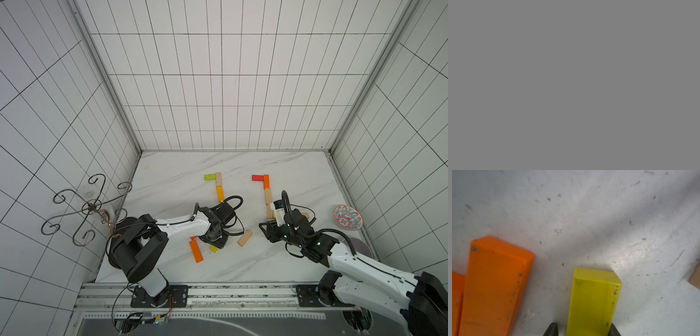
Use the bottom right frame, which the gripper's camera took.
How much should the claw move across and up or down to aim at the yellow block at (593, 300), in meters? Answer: Right: 0.008 meters and up: 0.036 meters.
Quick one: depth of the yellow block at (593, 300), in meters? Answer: 0.070 meters.
